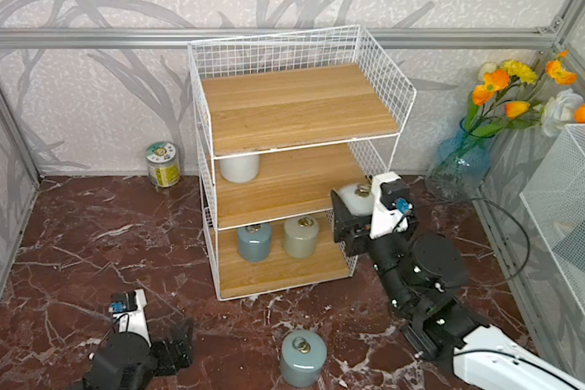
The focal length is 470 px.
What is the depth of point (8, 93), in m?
1.071
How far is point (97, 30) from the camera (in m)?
0.965
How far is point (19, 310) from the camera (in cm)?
98.4
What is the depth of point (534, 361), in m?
0.518
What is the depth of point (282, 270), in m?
1.036
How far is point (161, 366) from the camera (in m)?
0.720
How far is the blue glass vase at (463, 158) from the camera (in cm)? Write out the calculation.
True size ≈ 11.6 cm
Endpoints: (440, 146), (486, 169)
Size in the image = sqrt((486 - 440)^2 + (169 - 146)^2) = 51 px
Depth = focal length * true size / size in the image = 470 * 11.6 / 51 = 106.9 cm
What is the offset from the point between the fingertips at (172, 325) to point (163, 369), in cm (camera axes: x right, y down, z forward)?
-0.1, 4.6, -9.3
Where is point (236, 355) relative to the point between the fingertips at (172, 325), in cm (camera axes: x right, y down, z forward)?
11.1, 8.5, 10.8
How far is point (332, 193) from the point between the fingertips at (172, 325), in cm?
35.5
